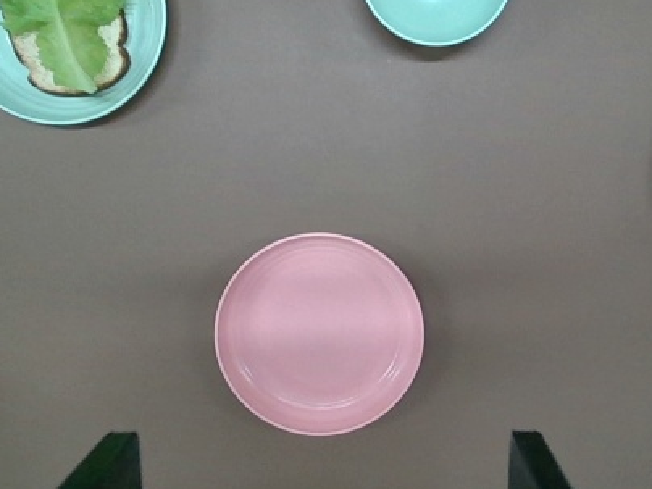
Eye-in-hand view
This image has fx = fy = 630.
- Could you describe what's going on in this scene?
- An empty pink plate sits on a plain grey-brown surface, with two dark gripper tips showing at the bottom edge. At the top left, a mint-green plate holds a slice of bread topped with a lettuce leaf. Part of another mint-green dish shows at the top.
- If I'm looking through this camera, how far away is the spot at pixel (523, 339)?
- Roughly 0.615 m
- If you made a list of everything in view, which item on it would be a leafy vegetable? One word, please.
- Lettuce
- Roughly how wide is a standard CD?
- A standard CD is 12 centimetres across.
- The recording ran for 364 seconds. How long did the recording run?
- 364 seconds
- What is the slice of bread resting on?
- A mint-green plate
